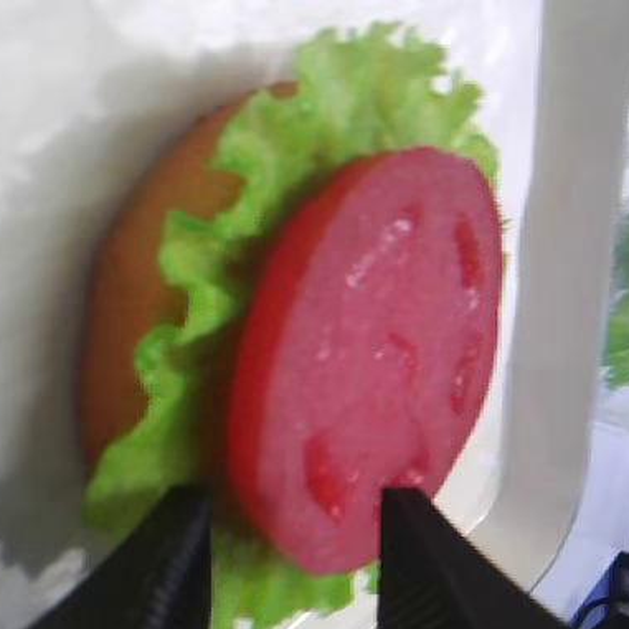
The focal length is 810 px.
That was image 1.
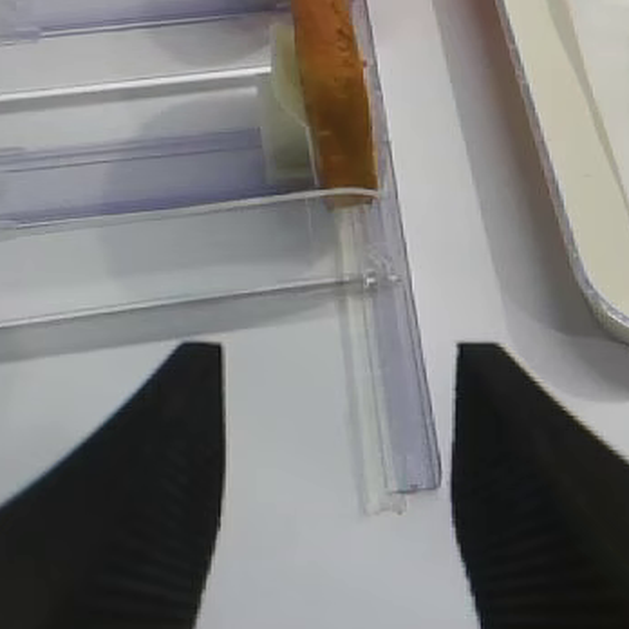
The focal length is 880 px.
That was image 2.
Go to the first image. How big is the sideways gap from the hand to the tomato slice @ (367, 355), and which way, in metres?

0.012 m to the right

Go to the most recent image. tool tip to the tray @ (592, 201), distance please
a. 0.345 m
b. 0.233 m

b

